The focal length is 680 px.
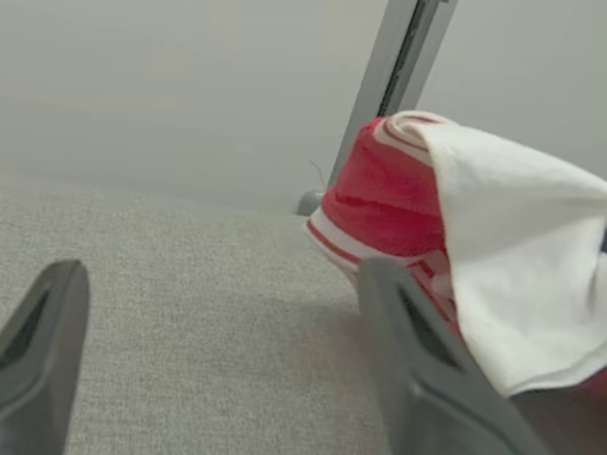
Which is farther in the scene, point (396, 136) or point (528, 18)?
point (528, 18)

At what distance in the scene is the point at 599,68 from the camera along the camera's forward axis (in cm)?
77.2

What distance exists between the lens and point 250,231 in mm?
402

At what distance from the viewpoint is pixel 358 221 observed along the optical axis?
0.283 meters

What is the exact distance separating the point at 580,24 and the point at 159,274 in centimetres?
59.7

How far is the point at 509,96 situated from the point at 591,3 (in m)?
0.121

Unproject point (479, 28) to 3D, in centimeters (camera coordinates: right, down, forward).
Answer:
(18.1, -20.8, 73.0)

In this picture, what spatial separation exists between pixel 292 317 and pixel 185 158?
0.452m

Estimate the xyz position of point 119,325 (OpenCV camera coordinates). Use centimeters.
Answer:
(-7.8, 4.2, 28.4)

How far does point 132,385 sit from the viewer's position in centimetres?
25.5

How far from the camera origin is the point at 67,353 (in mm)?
85

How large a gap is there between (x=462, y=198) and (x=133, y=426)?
13.7 cm

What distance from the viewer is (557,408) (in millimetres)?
322

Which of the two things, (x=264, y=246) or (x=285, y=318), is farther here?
(x=264, y=246)

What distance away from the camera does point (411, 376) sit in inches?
3.23

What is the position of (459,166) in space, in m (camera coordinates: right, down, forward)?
(0.049, -0.019, 0.221)

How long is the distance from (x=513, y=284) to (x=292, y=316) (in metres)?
0.127

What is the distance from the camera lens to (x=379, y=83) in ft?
2.429

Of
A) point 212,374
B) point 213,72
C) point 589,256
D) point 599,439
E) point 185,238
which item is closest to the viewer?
point 589,256

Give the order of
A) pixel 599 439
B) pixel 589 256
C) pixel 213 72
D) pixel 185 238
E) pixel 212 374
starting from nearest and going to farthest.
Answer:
1. pixel 589 256
2. pixel 212 374
3. pixel 599 439
4. pixel 185 238
5. pixel 213 72

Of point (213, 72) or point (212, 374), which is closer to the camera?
point (212, 374)

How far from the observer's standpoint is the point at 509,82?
76.5 centimetres

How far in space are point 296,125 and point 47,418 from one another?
684 mm
